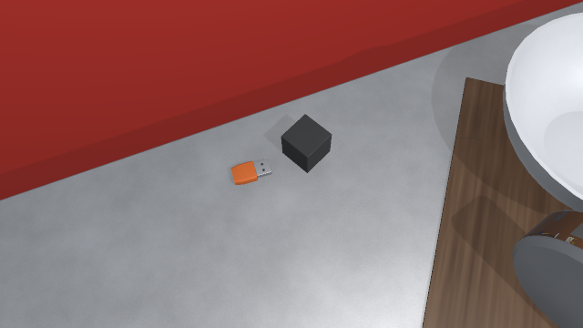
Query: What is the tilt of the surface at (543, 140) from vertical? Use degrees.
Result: 82°
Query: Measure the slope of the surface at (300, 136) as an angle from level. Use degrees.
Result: 0°
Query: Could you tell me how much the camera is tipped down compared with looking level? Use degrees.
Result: 63°
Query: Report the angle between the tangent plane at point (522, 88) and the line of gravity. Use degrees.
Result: 38°
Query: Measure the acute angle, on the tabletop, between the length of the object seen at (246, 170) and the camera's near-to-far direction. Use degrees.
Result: 77°
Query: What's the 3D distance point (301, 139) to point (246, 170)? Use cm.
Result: 5 cm
